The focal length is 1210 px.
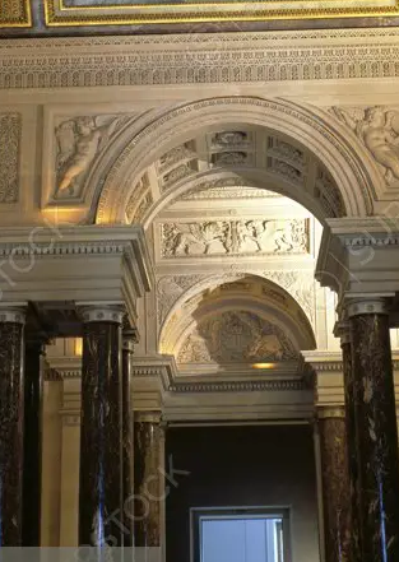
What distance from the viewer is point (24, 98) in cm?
1425

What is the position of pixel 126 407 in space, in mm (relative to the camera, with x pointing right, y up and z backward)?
(-904, -1566, -15300)

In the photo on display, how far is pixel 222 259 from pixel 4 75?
7.03 meters

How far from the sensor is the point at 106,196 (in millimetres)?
14063

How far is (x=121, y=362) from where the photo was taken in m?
14.5

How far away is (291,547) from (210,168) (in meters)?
9.57

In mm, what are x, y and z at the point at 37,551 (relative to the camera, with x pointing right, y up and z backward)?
(-1837, -3060, -14076)

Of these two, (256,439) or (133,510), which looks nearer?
(133,510)

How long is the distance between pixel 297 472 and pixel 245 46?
1115cm

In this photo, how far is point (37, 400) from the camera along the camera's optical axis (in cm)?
1489

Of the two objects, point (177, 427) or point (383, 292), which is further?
point (177, 427)

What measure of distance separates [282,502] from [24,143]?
440 inches

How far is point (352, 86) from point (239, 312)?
8.01 meters

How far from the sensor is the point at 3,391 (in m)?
13.5

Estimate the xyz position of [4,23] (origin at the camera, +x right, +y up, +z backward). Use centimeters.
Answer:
(-230, 303, -1417)

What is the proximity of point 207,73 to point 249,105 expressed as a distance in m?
0.63

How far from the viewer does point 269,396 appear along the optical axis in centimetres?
2117

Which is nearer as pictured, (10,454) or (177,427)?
(10,454)

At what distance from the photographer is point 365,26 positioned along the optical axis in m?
14.1

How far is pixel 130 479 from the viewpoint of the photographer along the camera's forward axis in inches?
578

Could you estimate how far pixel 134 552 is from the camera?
14412 millimetres
